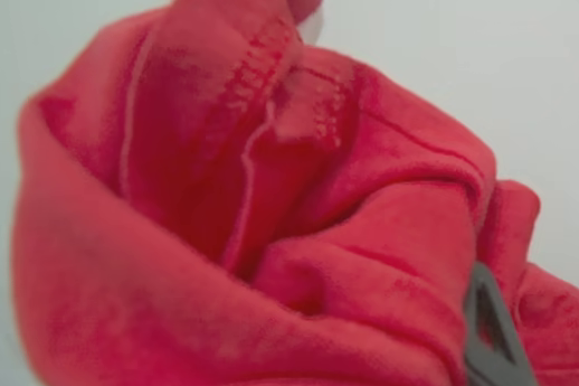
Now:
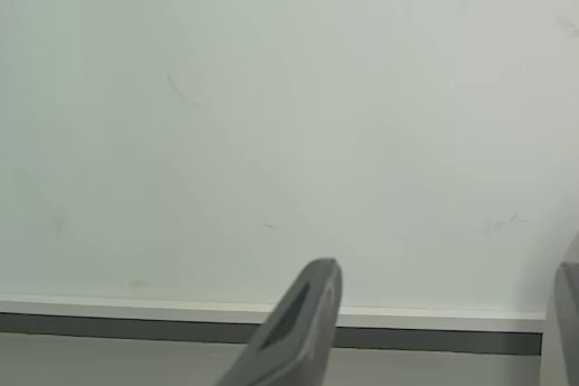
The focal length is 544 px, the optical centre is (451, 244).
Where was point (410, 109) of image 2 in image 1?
[556, 229]
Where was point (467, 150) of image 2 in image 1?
out of view
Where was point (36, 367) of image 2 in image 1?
out of view
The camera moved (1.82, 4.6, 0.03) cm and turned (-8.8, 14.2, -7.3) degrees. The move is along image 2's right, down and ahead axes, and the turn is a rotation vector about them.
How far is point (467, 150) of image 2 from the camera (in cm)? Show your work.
Same point in image 1: out of view, so can't triangulate
Estimated depth: about 61.4 cm
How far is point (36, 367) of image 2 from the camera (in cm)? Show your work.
Same point in image 1: out of view, so can't triangulate
Estimated depth: about 75.1 cm
